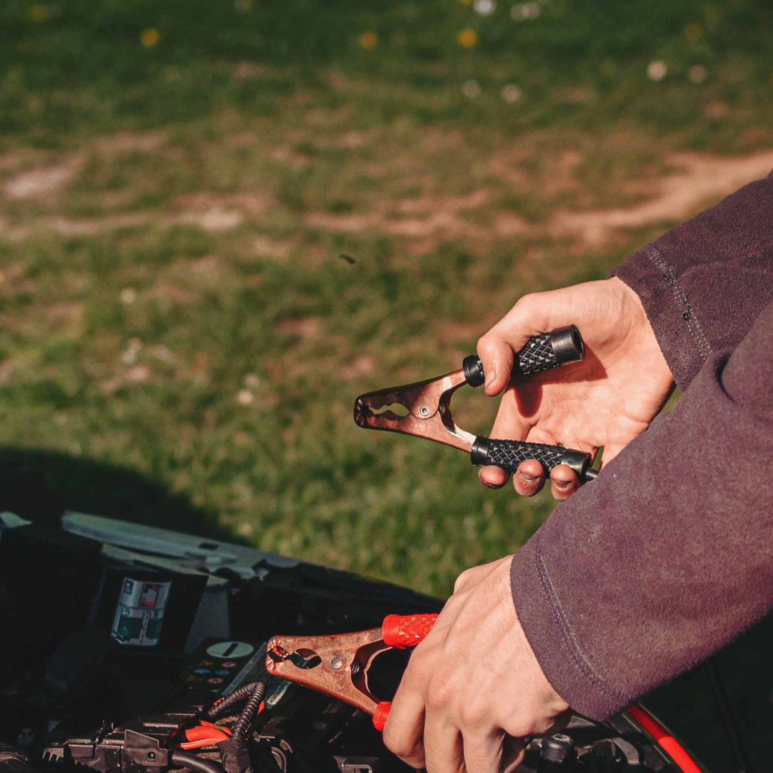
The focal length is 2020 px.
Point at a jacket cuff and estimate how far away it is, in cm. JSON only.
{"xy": [555, 635], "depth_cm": 112.5}
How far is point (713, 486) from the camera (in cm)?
107.7
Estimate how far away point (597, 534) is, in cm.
111.4
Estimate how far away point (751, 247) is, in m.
1.332
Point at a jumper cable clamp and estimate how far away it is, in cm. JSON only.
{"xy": [471, 372], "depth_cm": 143.2}
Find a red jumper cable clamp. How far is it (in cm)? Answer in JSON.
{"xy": [344, 660], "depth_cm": 144.6}
